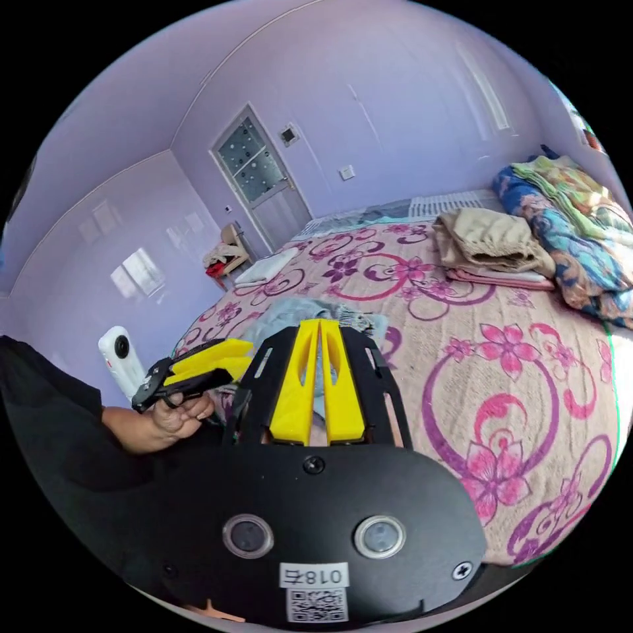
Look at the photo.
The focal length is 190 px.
Depth of the spot at (208, 212) from the viewer? Reply in plain English.
Answer:
2.1 meters.
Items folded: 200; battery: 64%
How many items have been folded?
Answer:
200 items
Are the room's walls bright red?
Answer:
No, they're pale purple.
Depth estimate for the door at (264, 181), please. Reply in plain English.
Answer:
Approximately 1.5 meters.
How far away from the viewer does the chair at (231, 236) sit? Reply in plain English.
Answer:
I'd say 2.2 meters.
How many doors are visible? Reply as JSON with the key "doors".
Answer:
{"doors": 1}
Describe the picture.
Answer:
A fisheye view of a bedroom shows a bed with a floral cover, folded fabrics and bedding on it, and grippers with yellow fingers in front.
Let me know the depth of the spot at (236, 270). Reply in plain English.
Answer:
Looks like 2.3 meters.
